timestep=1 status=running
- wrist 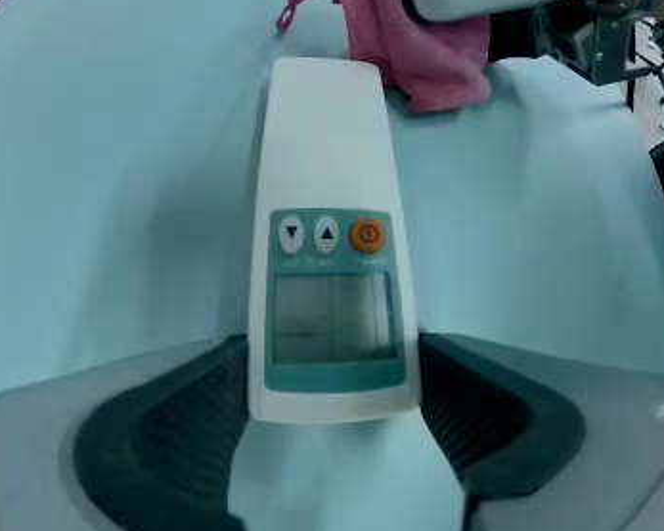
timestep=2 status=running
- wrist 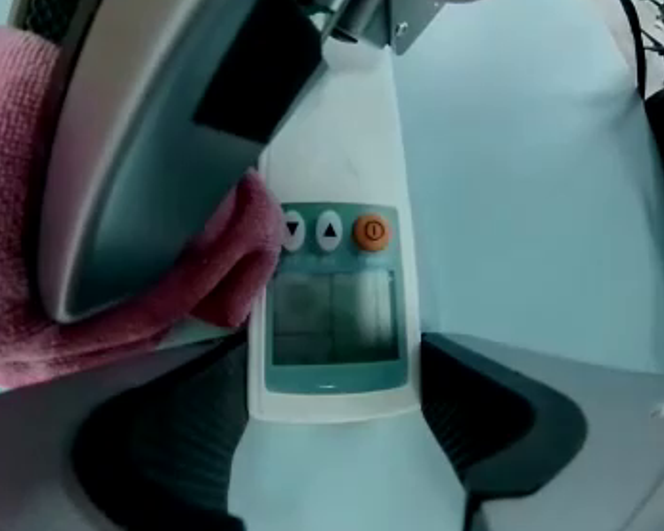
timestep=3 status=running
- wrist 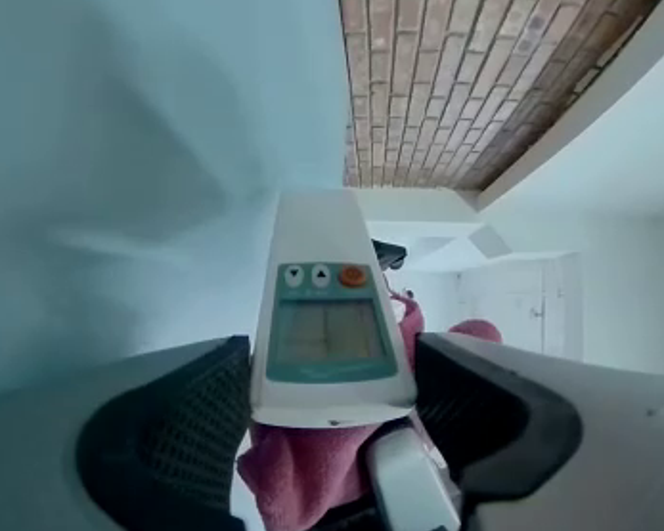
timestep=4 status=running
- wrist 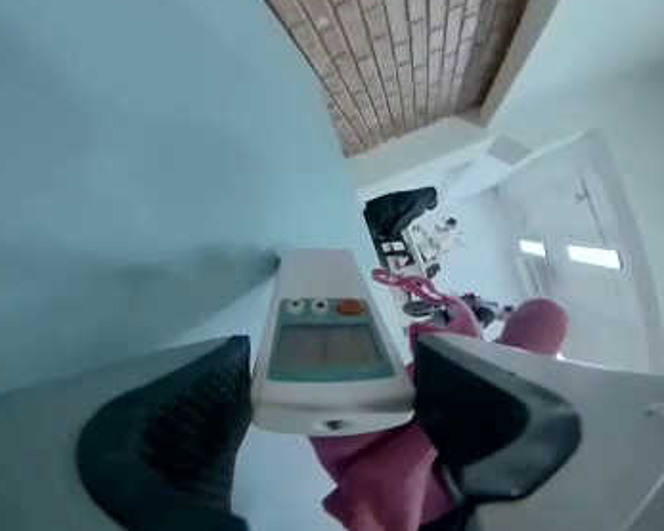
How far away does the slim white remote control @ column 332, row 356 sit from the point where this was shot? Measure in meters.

0.105 m

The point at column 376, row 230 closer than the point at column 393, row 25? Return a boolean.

false

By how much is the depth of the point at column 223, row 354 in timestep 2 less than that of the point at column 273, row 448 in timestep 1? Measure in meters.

0.033 m

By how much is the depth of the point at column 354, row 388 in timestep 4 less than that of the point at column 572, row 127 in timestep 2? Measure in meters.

0.044 m

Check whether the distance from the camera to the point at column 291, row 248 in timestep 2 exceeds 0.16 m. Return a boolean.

false

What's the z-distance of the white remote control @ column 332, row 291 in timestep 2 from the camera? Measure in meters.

0.093 m

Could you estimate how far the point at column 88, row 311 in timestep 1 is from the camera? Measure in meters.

0.104 m

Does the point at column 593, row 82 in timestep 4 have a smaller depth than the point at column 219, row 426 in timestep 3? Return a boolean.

false

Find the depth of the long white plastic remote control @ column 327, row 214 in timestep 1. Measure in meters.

0.099 m

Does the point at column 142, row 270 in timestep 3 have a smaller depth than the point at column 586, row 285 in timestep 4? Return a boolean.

true

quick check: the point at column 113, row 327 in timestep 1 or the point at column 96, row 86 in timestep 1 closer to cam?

the point at column 113, row 327 in timestep 1

